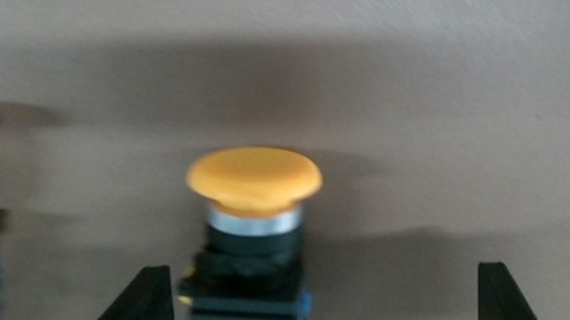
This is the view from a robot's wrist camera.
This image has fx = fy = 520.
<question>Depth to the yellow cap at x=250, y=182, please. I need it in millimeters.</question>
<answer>Estimated at 159 millimeters.</answer>
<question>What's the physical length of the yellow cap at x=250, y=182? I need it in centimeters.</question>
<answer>Maybe 4.2 centimeters.</answer>
